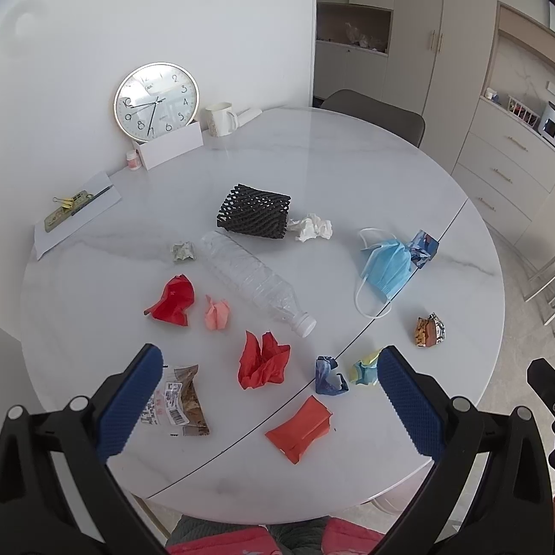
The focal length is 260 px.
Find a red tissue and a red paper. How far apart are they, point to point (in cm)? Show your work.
Red tissue: pixel (310, 422), depth ≈ 29.3 cm
Red paper: pixel (177, 297), depth ≈ 39.6 cm
Difference across the image ≈ 24.7 cm
Depth difference = 39.6 − 29.3 = 10.3 cm
Distance = √(difference across the image² + depth difference²) = √(24.7² + 10.3²) = 26.8 cm
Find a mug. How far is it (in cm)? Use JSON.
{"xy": [222, 120], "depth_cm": 70.6}
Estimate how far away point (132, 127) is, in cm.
59.6
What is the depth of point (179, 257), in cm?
46.2
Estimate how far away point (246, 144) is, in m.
0.711
